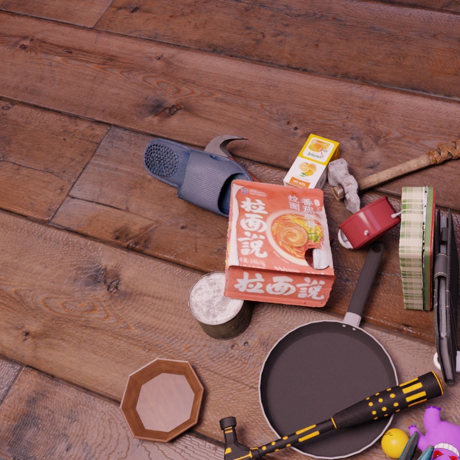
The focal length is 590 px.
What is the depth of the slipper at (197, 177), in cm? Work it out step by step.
Opposite edges: (156, 138), (250, 180)
Physical span across the line of sight ~ 18.4 cm
Span in the image = sqrt((250 - 156)**2 + (180 - 138)**2) = 103 px
Depth = focal length * physical span / span in the image = 590 * 18.4 / 103 = 105.4 cm
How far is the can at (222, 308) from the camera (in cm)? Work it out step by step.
Opposite edges: (196, 282), (242, 332)
Physical span across the line of sight ~ 11.0 cm
Span in the image = sqrt((242 - 196)**2 + (332 - 282)**2) = 68 px
Depth = focal length * physical span / span in the image = 590 * 11.0 / 68 = 95.4 cm
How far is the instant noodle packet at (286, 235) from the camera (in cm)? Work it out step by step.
Opposite edges: (279, 185), (279, 303)
Physical span across the line of sight ~ 19.1 cm
Span in the image = 303 - 185 = 118 px
Depth = focal length * physical span / span in the image = 590 * 19.1 / 118 = 95.5 cm
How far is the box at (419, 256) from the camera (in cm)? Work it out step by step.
Opposite edges: (419, 186), (413, 310)
Physical span across the line of sight ~ 18.7 cm
Span in the image = sqrt((419 - 413)**2 + (310 - 186)**2) = 124 px
Depth = focal length * physical span / span in the image = 590 * 18.7 / 124 = 89.0 cm
